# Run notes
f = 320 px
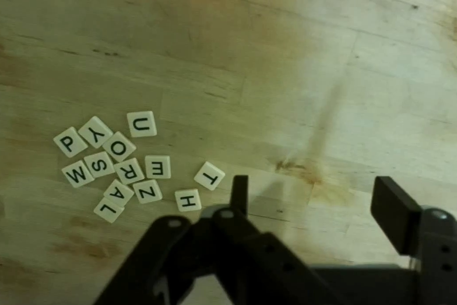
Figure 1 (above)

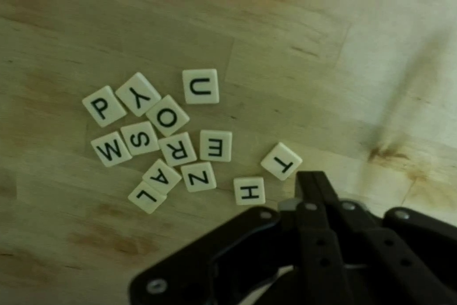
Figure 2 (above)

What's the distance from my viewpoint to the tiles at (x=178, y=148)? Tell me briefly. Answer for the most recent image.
The depth at the tiles at (x=178, y=148) is 7.6 inches.
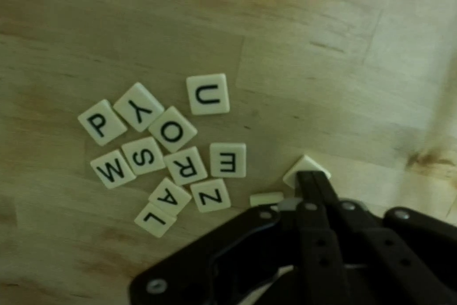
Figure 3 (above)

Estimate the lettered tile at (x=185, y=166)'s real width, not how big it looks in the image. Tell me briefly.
The lettered tile at (x=185, y=166) is roughly 0.8 inches across.
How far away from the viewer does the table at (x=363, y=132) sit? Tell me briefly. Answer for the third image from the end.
The table at (x=363, y=132) is at a depth of 9.8 inches.
